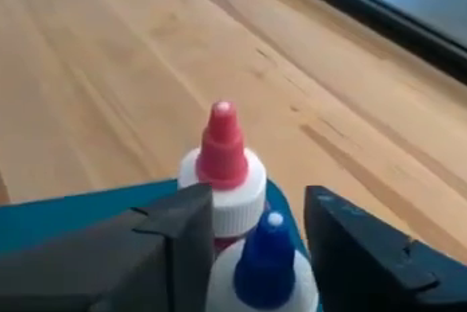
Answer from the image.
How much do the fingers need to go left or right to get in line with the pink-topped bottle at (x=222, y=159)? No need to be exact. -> left by 1 cm
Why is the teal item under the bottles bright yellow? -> The flat item by the bottles isn't yellow; it is teal.
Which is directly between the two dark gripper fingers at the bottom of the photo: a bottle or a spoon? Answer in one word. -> Bottle
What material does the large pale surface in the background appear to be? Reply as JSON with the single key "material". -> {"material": "wood"}
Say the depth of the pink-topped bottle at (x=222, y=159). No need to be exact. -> 11 cm
